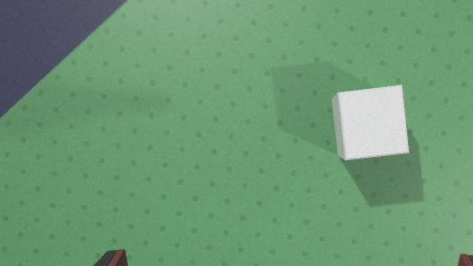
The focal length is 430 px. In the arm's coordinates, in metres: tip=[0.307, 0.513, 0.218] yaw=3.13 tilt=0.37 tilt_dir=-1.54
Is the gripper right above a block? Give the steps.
Block: pixel (370, 123)
Going straight down, the gripper lands at: (296, 190)
Gap right in the image ≈ 0.036 m
Gap up in the image ≈ 0.040 m
Image right, in the arm's axes = (cos(yaw), sin(yaw)) = (cos(3.13), sin(3.13)) = (-1.000, 0.012)
Image up, in the arm's axes = (-sin(yaw), cos(yaw)) = (-0.012, -1.000)
Move = gap right × image right + gap up × image up = 0.036 × (-1.000, 0.012) + 0.040 × (-0.012, -1.000) = (-0.036, -0.040) m
Goal = tip + move = (0.307, 0.513) + (-0.036, -0.040) = (0.271, 0.473) m
Distance to move = √((-0.036)² + (-0.040)²) = 0.054 m
Lined up (within 0.02 m)? 0.054 ≥ 0.02, so no
